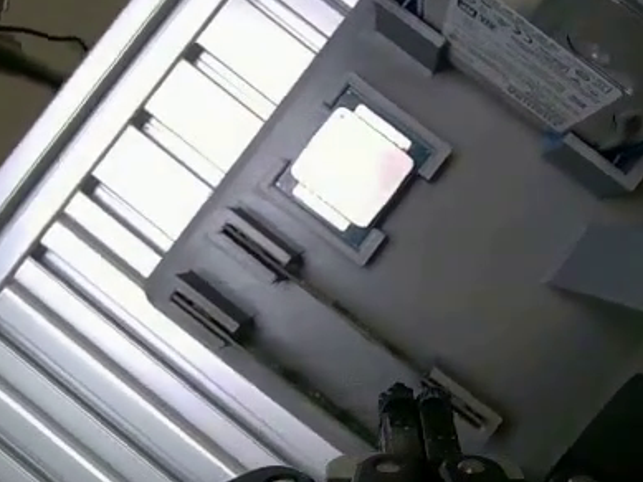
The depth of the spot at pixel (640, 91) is 7.0 inches.
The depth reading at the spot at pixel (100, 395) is 12.3 inches.
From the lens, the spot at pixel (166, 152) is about 12.2 inches away.
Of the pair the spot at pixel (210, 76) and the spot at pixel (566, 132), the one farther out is the spot at pixel (210, 76).
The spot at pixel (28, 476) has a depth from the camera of 12.4 inches.
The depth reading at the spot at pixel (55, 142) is 12.3 inches.
